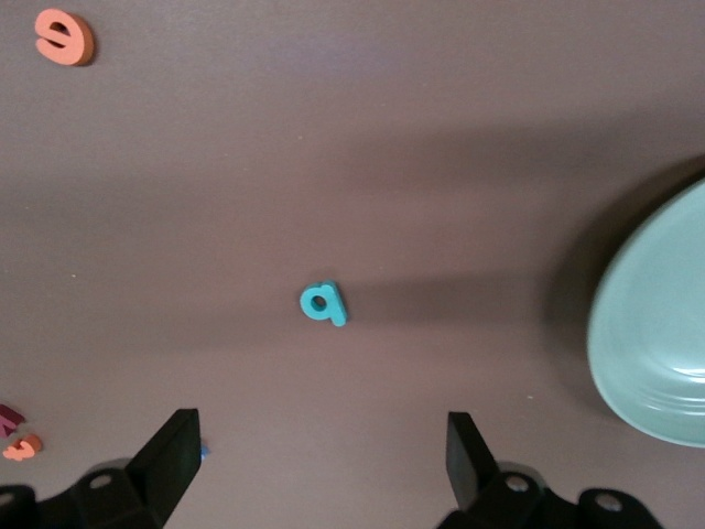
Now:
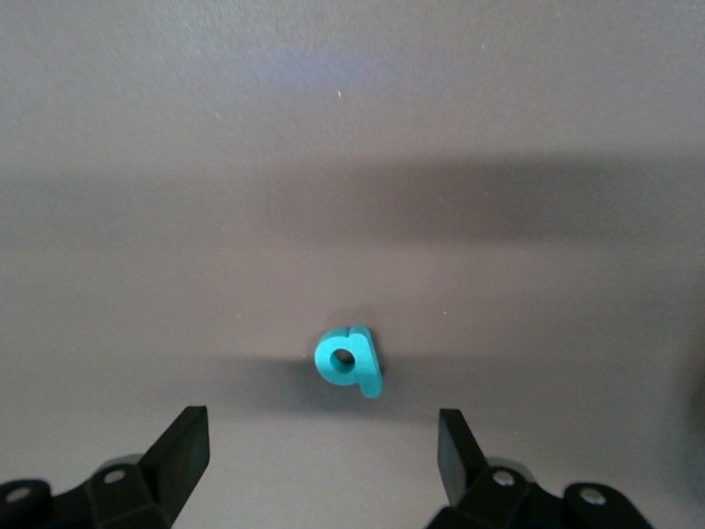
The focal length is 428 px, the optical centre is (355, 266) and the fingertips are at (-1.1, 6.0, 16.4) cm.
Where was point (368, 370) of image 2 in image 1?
[335, 308]
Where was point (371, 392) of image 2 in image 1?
[340, 323]
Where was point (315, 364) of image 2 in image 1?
[300, 306]
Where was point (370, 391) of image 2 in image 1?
[339, 322]
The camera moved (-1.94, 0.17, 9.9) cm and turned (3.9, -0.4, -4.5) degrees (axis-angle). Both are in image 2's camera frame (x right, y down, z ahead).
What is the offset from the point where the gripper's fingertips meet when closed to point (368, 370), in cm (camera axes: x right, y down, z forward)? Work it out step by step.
Same point in image 1: (335, 308)
Lens distortion: small
Without the rotation = (335, 308) rotated by (-3.9, 0.4, 4.5) degrees = (333, 336)
Parallax in x = 333 - 368 = -35 px
Pixels from centre = 333 - 355 = -22 px
Depth = (focal length * move right - pixels from centre * move ahead) / parallax = (428 * (-1.94) - (-22) * 9.9) / (-35) = (-830.32 - (-217.8)) / (-35) = -612.52 / (-35) = 17.5 cm
Right of the camera = (x - centre x) * depth / focal length = (368 - 355) * 17.5 / 428 = 0.5 cm
Down from the camera = (y - centre y) * depth / focal length = (370 - 266) * 17.5 / 428 = 4.3 cm
From the fingertips = (right, down, depth) - fingertips = (0.5, 4.3, 17.5) - (-1.1, 6.0, 16.4) = (1.6, -1.7, 1.1) cm
Would closing now pinch that exact spot? maybe
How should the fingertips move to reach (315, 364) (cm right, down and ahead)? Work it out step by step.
Same point in image 1: (300, 306)
Lens distortion: small
Without the rotation = (300, 306) rotated by (-3.9, 0.4, 4.5) degrees = (298, 331)
Parallax in y = 331 - 364 = -33 px
Pixels from centre = 331 - 266 = 65 px
Depth = (focal length * move down - pixels from centre * move ahead) / parallax = (428 * 0.17 - 65 * 9.9) / (-33) = (72.76 - 643.5) / (-33) = -570.74 / (-33) = 17.3 cm
Right of the camera = (x - centre x) * depth / focal length = (315 - 355) * 17.3 / 428 = -1.6 cm
Down from the camera = (y - centre y) * depth / focal length = (364 - 266) * 17.3 / 428 = 4.0 cm
From the fingertips = (right, down, depth) - fingertips = (-1.6, 4.0, 17.3) - (-1.1, 6.0, 16.4) = (-0.5, -2.0, 0.9) cm
Would closing now pinch that exact spot? no
